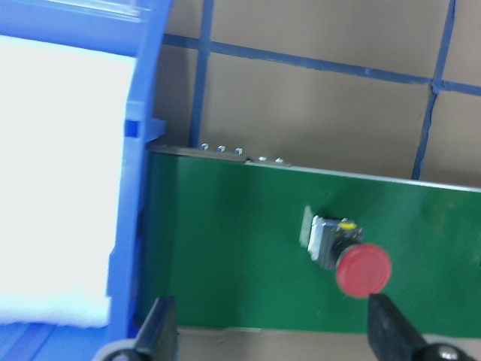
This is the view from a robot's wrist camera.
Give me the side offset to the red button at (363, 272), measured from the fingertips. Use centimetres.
Right 7.5 cm
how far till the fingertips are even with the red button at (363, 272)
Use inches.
3.6 in
